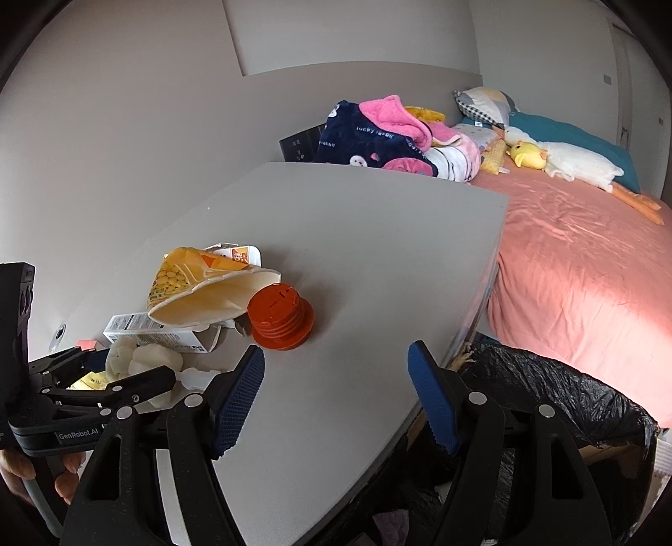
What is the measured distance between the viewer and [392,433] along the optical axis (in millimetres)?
119

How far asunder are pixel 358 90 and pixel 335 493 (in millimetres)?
888

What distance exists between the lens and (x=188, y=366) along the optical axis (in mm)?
172

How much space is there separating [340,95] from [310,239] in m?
0.60

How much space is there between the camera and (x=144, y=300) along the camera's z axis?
0.25 m

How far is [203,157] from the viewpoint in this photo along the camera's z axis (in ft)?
1.36

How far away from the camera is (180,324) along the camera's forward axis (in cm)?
13.8

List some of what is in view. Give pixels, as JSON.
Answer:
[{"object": "black-lined bin", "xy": [567, 403]}]

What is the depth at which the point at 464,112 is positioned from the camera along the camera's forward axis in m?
1.26

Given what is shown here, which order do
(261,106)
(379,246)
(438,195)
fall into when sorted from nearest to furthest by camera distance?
1. (379,246)
2. (438,195)
3. (261,106)

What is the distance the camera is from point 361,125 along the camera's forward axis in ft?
1.59

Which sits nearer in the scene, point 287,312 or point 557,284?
point 287,312

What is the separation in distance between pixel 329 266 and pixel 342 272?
0.048 feet

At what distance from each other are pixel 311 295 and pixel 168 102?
449 millimetres

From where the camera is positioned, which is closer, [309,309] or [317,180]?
[309,309]

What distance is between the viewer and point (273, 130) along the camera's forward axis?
50.4cm

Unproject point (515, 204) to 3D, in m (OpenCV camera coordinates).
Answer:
(0.622, -0.269, 0.704)

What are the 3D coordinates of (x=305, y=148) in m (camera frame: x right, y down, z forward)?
(-0.077, -0.334, 0.581)
